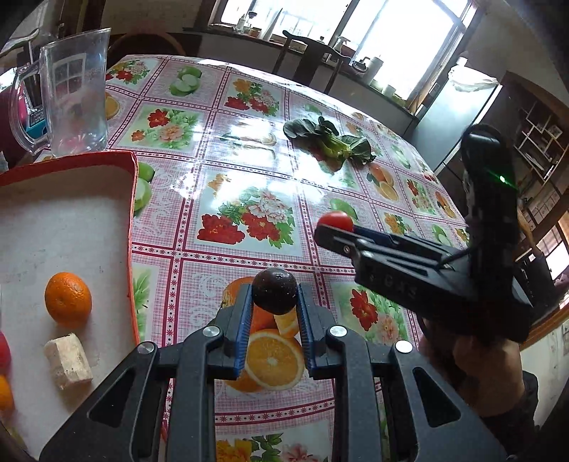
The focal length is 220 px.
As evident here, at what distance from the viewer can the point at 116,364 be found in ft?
0.310

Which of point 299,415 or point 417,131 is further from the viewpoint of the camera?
point 417,131

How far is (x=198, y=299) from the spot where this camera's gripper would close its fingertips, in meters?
0.058

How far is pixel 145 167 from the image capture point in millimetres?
198

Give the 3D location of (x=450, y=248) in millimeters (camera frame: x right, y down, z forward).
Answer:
(160, 14, 152)

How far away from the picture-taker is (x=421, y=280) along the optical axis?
0.086 m

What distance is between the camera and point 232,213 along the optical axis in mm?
205

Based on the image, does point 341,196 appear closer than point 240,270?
No

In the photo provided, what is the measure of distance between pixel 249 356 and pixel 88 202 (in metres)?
0.192

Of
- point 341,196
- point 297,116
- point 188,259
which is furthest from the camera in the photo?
point 297,116

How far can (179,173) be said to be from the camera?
0.688 ft

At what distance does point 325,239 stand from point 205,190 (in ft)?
0.409

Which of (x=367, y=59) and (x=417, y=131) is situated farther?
(x=417, y=131)

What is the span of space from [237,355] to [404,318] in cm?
21.4

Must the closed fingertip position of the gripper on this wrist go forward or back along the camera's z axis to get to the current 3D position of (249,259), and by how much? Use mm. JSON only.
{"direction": "forward", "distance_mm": 52}

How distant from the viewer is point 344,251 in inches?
6.04

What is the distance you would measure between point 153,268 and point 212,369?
108mm

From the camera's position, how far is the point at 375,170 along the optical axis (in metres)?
0.373

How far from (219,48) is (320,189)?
4.718ft

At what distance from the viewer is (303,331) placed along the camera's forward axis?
0.284 ft

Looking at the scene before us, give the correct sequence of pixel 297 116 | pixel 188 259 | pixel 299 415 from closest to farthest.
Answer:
pixel 299 415 < pixel 188 259 < pixel 297 116

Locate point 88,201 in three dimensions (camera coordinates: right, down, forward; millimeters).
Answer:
(-171, -30, 146)

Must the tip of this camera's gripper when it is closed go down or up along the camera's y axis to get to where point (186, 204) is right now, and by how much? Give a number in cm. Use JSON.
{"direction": "up", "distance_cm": 6.2}

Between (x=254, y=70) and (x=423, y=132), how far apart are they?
161.5cm

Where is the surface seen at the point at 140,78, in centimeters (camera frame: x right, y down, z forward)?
(-21.9, -25.4, 24.1)

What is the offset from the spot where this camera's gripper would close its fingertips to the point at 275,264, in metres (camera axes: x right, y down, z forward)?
(0.002, -0.008, 0.058)

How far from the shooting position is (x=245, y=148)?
0.271 m
